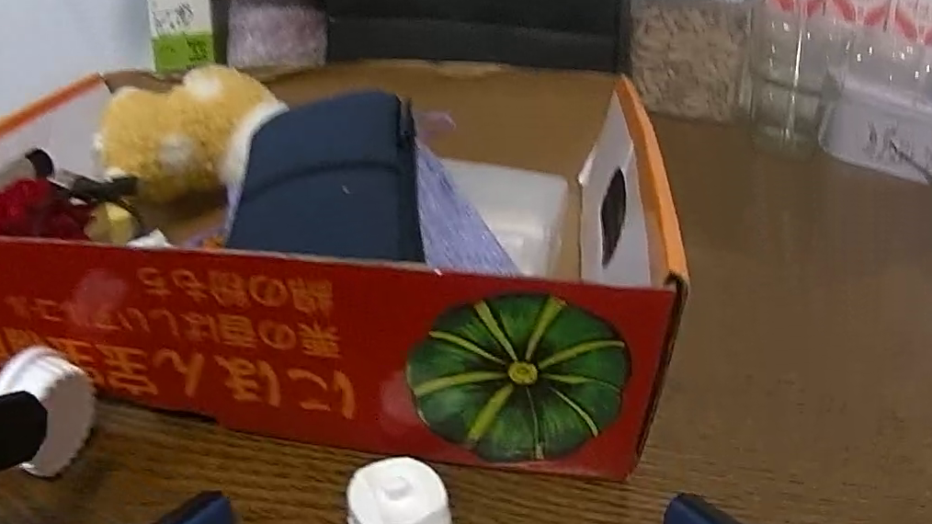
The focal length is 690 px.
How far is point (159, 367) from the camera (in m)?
0.203
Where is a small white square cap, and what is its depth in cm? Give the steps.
Pixel: (399, 504)
Edges: (347, 519), (445, 488)
Size in the image = sqrt((445 - 347)**2 + (519 - 488)**2) = 103 px
Actual size ~ 2.9 cm
Depth = focal length * actual size / size in the image = 690 * 2.9 / 103 = 19.4 cm
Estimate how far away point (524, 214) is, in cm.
27.1
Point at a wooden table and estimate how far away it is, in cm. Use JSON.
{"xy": [866, 392], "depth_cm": 24.1}
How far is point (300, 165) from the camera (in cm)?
23.7
